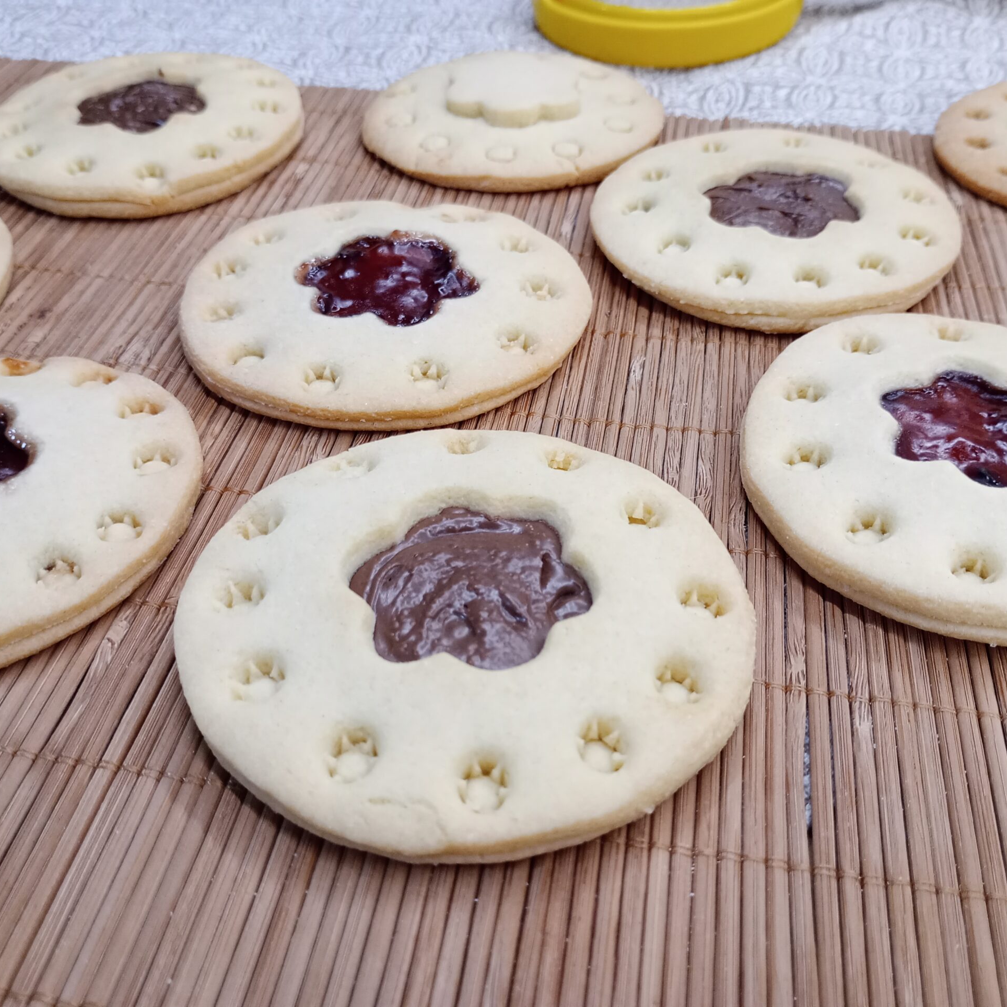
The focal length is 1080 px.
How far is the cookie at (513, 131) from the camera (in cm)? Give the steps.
Edges: (362, 123), (664, 121)
Real size ≈ 8.1 cm
Size in the image = √((664 - 362)² + (123 - 121)²) = 302 px
Distance = focal length · real size / size in the image = 1080 · 8.1 / 302 = 29.0 cm
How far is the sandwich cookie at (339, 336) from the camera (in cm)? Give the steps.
Edges: (179, 314), (590, 314)
Real size ≈ 8.5 cm
Size in the image = 590 - 179 = 411 px
Distance = focal length · real size / size in the image = 1080 · 8.5 / 411 = 22.3 cm
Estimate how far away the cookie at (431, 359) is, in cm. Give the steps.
Edges: (178, 312), (591, 312)
Real size ≈ 8.5 cm
Size in the image = 591 - 178 = 413 px
Distance = focal length · real size / size in the image = 1080 · 8.5 / 413 = 22.2 cm
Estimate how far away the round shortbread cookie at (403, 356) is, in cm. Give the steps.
Edges: (178, 316), (591, 314)
Real size ≈ 8.5 cm
Size in the image = √((591 - 178)² + (316 - 314)²) = 413 px
Distance = focal length · real size / size in the image = 1080 · 8.5 / 413 = 22.2 cm
